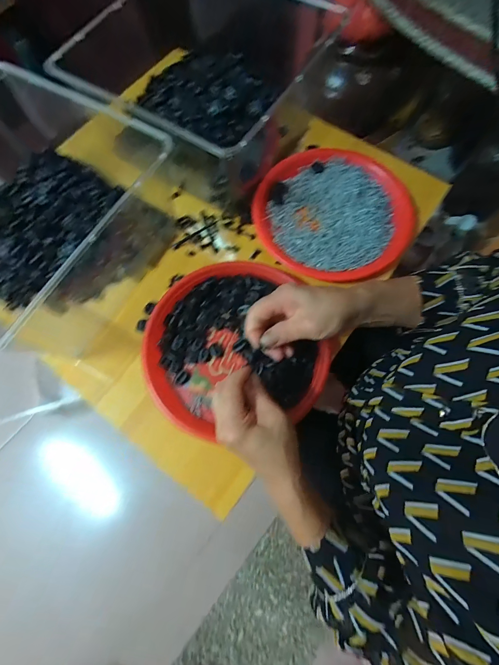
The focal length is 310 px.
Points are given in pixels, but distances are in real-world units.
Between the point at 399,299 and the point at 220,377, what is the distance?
23.7cm

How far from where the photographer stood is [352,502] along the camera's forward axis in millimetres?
383

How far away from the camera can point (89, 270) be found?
0.45 metres

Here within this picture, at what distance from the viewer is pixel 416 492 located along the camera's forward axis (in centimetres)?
23.1

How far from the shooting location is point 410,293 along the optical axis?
0.33 m

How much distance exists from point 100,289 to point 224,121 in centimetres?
31.3

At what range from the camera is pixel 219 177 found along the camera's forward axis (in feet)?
1.52

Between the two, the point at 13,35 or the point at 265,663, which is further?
the point at 13,35

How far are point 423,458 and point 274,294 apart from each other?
0.630 ft

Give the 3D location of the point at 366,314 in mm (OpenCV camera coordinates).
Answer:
(122, -19, 323)

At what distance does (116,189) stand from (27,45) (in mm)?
1023

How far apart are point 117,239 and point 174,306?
13.7cm

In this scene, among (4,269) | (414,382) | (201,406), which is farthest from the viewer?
(4,269)

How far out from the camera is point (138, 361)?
424 millimetres

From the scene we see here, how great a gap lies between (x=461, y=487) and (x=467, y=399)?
2.82 inches

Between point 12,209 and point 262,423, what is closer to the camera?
point 262,423

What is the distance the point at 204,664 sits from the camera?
730mm

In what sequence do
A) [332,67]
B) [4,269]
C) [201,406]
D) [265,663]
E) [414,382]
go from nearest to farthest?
[414,382] < [201,406] < [4,269] < [265,663] < [332,67]

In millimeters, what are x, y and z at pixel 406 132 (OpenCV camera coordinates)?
(547, -699, 1077)

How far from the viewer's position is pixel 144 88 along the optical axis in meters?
0.52

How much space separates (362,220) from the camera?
455mm

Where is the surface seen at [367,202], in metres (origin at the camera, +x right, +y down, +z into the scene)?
(0.177, -0.195, 0.463)

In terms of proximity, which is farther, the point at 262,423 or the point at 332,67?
the point at 332,67
